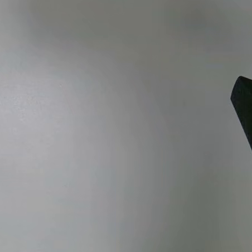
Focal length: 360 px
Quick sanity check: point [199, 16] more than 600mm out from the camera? No.
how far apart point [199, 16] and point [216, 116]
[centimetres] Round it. Approx. 7cm.
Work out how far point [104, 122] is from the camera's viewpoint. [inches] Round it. Approx. 10in.
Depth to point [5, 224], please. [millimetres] Approx. 265mm.
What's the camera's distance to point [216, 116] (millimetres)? Approx. 273mm.
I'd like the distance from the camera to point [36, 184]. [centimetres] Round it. Approx. 26cm.
